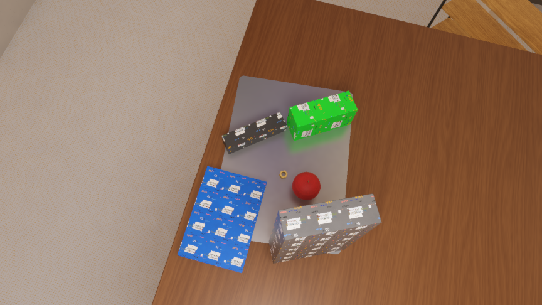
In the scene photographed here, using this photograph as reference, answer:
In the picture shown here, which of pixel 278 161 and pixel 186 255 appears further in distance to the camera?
pixel 278 161

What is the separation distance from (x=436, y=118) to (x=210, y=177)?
0.667 m

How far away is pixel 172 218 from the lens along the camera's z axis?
1.909m

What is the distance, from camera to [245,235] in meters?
1.033

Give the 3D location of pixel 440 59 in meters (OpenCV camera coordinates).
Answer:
(0.518, -0.283, 1.287)

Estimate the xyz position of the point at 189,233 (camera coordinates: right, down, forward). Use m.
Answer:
(-0.201, 0.198, 1.026)

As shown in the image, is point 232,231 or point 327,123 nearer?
point 232,231

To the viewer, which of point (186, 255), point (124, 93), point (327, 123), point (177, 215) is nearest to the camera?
point (186, 255)

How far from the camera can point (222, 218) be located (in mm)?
1045

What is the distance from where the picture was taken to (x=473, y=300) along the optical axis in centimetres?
102.3

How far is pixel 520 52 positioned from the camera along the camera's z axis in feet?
4.318

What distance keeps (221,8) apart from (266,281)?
1789 millimetres

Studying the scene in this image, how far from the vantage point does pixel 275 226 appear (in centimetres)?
85.2

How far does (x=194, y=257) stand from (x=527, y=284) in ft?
2.712

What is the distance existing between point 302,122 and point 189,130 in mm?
1116

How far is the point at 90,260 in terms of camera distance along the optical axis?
181.9cm

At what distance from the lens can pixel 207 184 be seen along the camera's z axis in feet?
3.529

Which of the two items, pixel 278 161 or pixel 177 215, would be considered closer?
pixel 278 161

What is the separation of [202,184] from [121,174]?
1.043m

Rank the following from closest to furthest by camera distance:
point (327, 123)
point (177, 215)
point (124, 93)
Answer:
point (327, 123) → point (177, 215) → point (124, 93)

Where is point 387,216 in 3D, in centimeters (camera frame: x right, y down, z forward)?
(30.2, 16.6, 109.1)

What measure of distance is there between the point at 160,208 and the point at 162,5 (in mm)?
1171

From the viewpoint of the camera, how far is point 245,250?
1019 millimetres
